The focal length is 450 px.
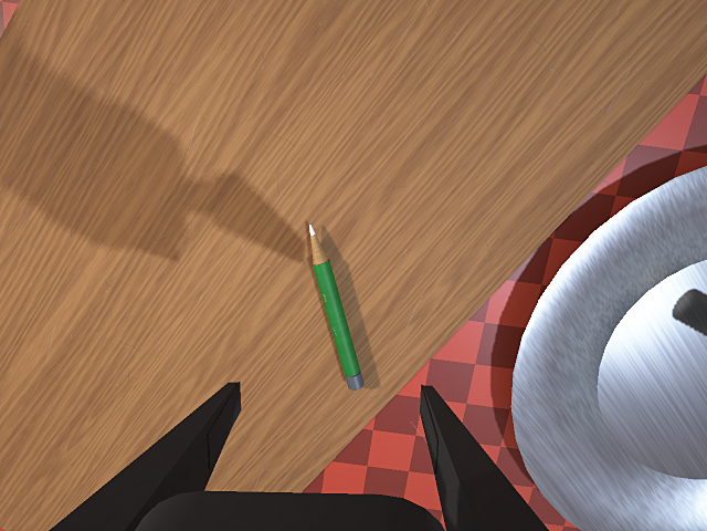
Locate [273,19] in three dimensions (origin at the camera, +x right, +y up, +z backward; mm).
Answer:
(-39, 119, -217)

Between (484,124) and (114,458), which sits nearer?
(484,124)

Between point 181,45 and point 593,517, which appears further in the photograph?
point 593,517

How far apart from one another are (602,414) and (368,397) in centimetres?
13.8

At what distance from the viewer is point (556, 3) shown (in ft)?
0.69

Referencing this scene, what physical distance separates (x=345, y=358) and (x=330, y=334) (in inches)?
0.66

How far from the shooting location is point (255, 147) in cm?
23.4

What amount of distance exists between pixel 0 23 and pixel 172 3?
0.09 metres

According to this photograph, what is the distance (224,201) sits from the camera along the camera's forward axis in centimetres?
24.2

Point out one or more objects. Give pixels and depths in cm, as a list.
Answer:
- pen [336, 314]: 24.7 cm

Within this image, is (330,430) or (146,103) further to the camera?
(330,430)

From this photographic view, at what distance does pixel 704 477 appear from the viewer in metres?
0.28

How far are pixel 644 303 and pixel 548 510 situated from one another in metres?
0.15

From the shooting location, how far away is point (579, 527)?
273 millimetres

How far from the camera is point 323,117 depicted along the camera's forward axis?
22.9cm

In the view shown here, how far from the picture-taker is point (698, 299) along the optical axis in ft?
0.80

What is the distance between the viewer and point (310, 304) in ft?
0.84

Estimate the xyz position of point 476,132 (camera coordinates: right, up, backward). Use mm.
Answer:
(63, 68, -228)
